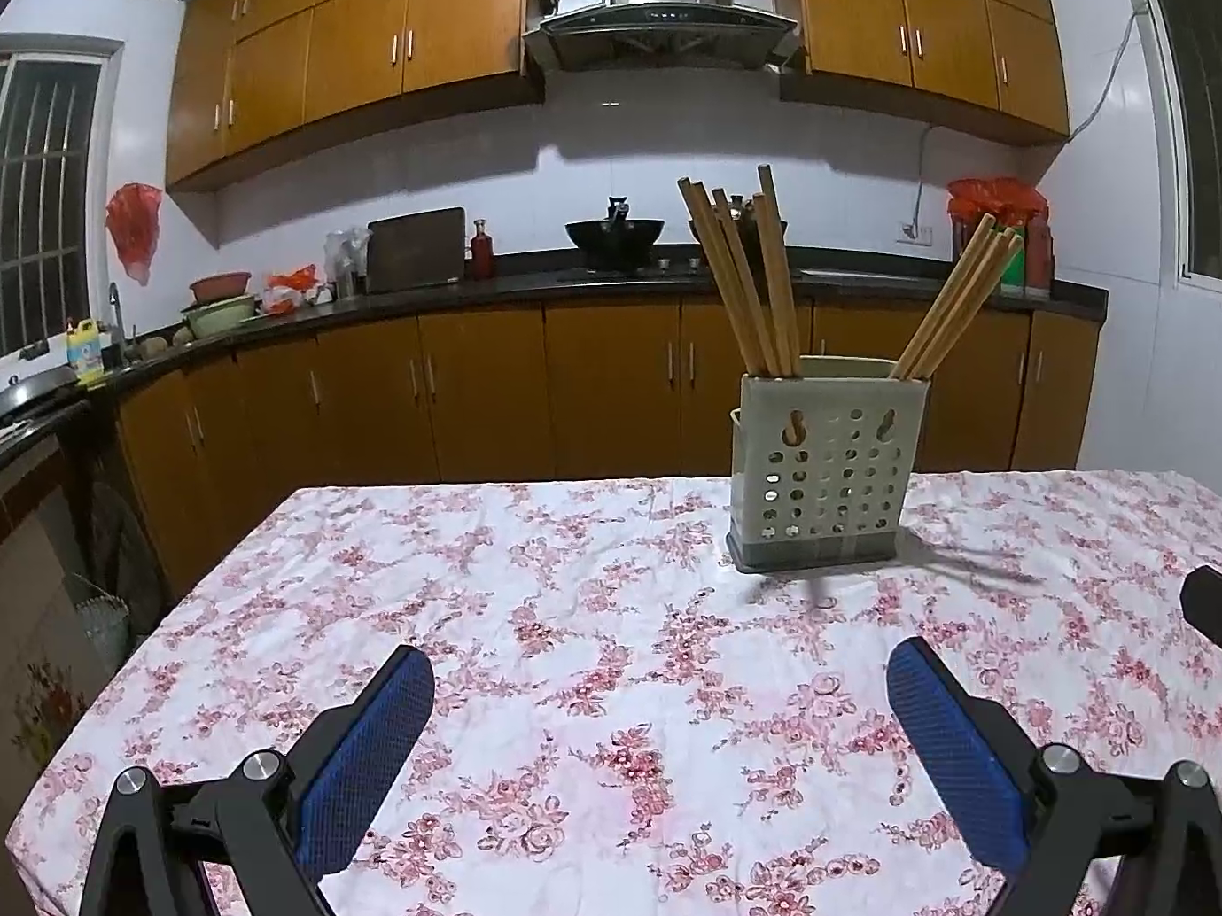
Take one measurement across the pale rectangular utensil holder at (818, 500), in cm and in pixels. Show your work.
True size ≈ 15.9 cm
Edges: (823, 566), (832, 357)
Size in pixels = √((832 − 823)² + (566 − 357)²) = 209 px
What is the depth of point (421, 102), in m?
1.429
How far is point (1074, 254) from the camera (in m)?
1.545
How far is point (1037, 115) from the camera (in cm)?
133.0
